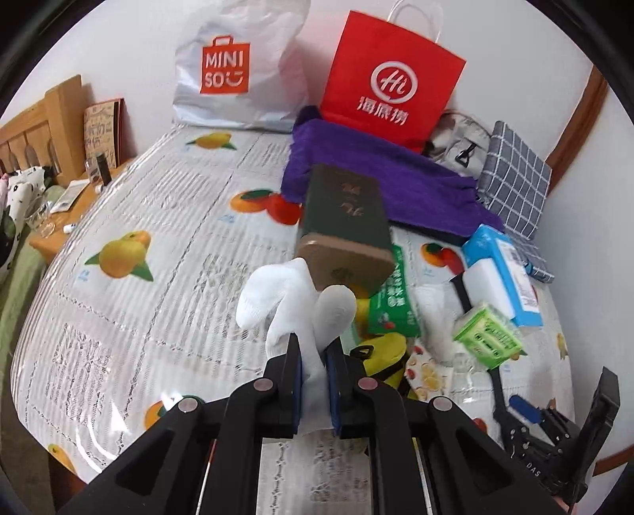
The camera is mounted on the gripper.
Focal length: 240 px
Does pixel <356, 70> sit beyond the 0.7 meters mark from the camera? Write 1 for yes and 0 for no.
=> 0
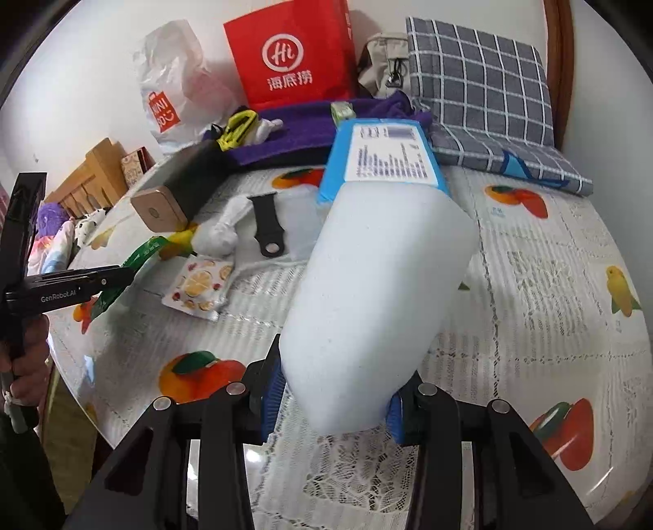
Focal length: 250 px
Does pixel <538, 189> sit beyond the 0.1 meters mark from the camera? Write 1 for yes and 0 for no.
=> 1
